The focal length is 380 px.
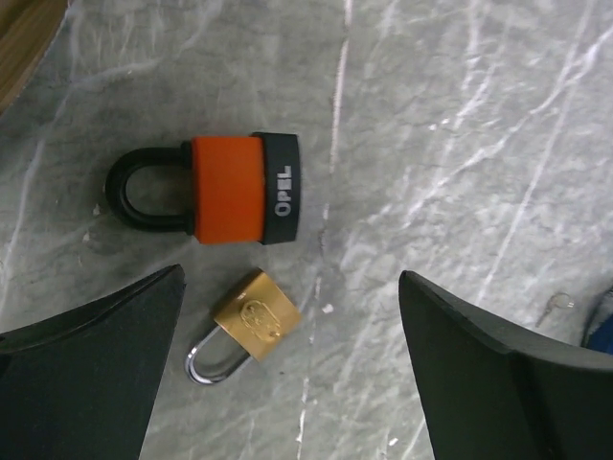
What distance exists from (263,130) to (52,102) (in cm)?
7.8

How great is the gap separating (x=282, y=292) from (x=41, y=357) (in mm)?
115

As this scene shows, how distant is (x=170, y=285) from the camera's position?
13.6cm

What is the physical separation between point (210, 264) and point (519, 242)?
0.25 m

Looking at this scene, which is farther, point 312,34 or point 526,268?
point 526,268

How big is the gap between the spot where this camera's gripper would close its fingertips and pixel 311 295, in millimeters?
57

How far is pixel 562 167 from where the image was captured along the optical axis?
30.5cm

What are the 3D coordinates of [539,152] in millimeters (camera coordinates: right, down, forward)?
(178, -60, 282)

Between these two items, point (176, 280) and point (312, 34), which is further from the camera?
point (312, 34)

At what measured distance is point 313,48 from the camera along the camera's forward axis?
168 millimetres

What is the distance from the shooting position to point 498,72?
235 mm

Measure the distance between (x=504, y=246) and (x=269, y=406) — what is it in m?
0.21

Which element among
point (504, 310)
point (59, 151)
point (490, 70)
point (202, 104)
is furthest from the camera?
point (504, 310)

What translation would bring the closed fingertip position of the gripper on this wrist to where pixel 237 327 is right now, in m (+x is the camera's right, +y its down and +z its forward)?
(-0.025, 0.026, 0.021)

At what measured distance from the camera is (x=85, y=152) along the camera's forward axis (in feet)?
0.44

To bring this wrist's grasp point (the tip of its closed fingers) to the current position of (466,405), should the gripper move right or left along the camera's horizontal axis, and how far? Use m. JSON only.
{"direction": "right", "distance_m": 0.043}

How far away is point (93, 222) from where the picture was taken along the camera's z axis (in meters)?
0.14

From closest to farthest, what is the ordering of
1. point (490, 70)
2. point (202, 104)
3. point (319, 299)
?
point (202, 104), point (319, 299), point (490, 70)

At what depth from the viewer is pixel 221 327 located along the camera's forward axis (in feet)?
0.59

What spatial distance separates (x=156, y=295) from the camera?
123mm

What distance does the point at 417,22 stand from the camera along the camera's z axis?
0.19 m

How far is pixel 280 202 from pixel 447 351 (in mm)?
84

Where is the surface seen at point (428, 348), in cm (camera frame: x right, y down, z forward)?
(3.7, 3.5, 11.2)

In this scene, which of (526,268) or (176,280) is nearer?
(176,280)

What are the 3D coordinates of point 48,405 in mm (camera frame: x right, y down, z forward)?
(-50, 34, 72)

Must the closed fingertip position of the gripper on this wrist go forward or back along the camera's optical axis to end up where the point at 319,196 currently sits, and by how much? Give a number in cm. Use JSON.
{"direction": "forward", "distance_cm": 4.0}

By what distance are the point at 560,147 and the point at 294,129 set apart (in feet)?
0.80
